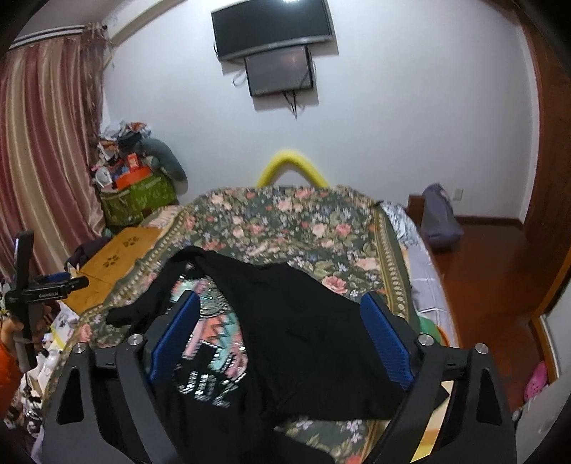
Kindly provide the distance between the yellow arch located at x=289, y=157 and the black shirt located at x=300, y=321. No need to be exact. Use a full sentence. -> The actual distance between the yellow arch located at x=289, y=157 and the black shirt located at x=300, y=321 is close to 129 cm.
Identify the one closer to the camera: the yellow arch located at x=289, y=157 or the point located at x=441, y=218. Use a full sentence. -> Of the yellow arch located at x=289, y=157 and the point located at x=441, y=218, the one in front from the camera's view is the point located at x=441, y=218.
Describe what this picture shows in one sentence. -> A bedroom with dark clothes spread over a floral-covered bed, a curtain on the left, and two dark screens high on a pale wall, seen past black gripper fingers.
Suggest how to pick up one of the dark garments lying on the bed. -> Pinch a fold gently and lift slowly.
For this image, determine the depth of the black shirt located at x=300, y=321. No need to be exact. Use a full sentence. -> From the viewpoint of this photo, the black shirt located at x=300, y=321 is 29 cm away.
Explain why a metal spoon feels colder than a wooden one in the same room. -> Metal conducts heat away from your hand faster than wood does.
